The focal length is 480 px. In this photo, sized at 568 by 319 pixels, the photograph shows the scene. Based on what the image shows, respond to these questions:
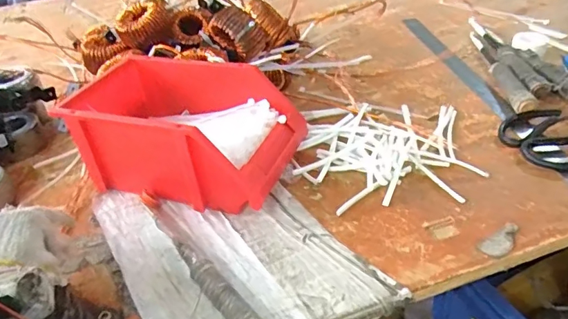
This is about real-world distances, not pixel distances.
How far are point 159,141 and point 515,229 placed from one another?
1.199 ft

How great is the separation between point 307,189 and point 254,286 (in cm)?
14.8

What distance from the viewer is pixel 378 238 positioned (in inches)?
18.89

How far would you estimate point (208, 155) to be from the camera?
484mm

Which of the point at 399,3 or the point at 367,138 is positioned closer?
the point at 367,138

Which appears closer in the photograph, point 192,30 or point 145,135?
point 145,135

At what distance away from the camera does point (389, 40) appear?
0.85 m

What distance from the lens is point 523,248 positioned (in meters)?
0.46

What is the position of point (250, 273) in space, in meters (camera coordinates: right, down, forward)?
(-0.032, 0.109, 0.461)

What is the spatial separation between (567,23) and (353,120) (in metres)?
0.49

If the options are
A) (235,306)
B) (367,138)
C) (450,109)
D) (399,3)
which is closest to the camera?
(235,306)

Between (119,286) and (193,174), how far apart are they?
132 millimetres

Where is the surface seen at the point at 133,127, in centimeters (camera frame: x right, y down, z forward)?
(-15.7, -3.4, 50.1)

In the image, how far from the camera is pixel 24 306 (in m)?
0.32

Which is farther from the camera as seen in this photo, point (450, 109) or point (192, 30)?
point (192, 30)

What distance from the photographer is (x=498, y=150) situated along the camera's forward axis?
0.57 meters

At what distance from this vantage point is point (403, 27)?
88.3 cm

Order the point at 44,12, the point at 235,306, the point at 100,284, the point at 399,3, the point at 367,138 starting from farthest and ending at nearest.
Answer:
1. the point at 44,12
2. the point at 399,3
3. the point at 367,138
4. the point at 100,284
5. the point at 235,306

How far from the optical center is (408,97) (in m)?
0.70

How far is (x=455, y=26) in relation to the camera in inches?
34.48

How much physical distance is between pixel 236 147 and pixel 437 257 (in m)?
0.23

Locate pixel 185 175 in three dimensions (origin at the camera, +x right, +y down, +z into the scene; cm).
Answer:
(-10.5, 1.7, 51.1)

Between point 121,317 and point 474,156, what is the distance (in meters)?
0.42
